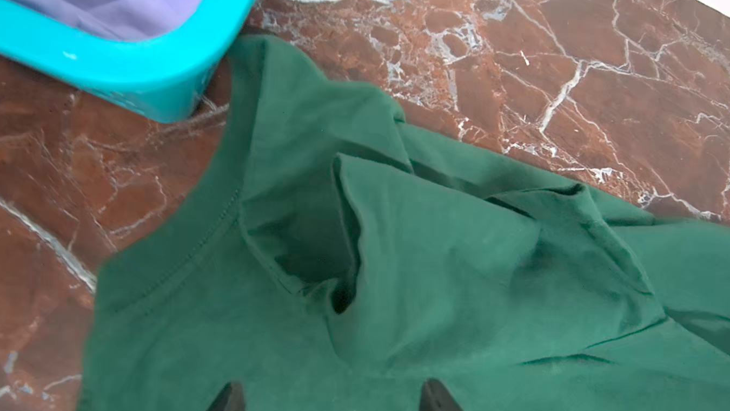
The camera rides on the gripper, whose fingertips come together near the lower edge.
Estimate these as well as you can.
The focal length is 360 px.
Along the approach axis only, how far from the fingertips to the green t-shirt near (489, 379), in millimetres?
about 77 mm
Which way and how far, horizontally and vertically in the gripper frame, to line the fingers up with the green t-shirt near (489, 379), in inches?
3.5 in to the right / 3.5 in down
